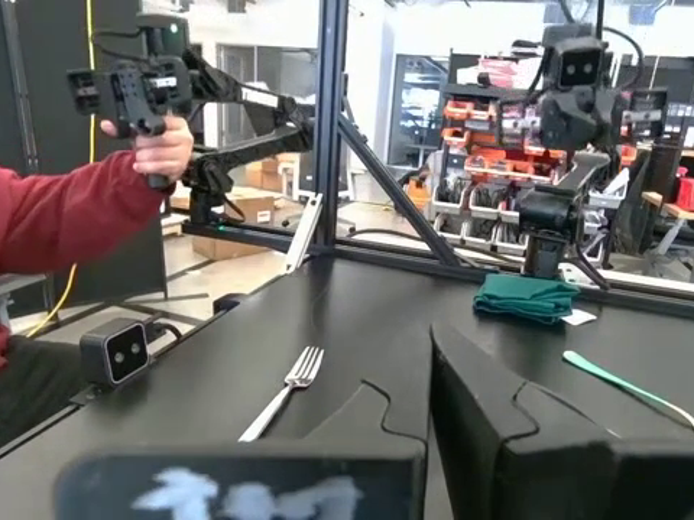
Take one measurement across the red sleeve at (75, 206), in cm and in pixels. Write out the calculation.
Physical size ≈ 11.6 cm
Opposite edges: (70, 174), (84, 260)
Size in pixels = √((84 − 70)² + (260 − 174)²) = 87 px
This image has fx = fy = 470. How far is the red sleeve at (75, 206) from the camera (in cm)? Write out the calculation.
Depth = focal length × physical size ÷ size in pixels = 470 × 11.6 ÷ 87 = 62.7 cm
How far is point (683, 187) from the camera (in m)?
2.112
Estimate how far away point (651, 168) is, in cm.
229.4
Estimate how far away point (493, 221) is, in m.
2.220
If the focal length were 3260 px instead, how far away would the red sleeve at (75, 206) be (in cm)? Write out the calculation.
Depth = focal length × physical size ÷ size in pixels = 3260 × 11.6 ÷ 87 = 434.7 cm
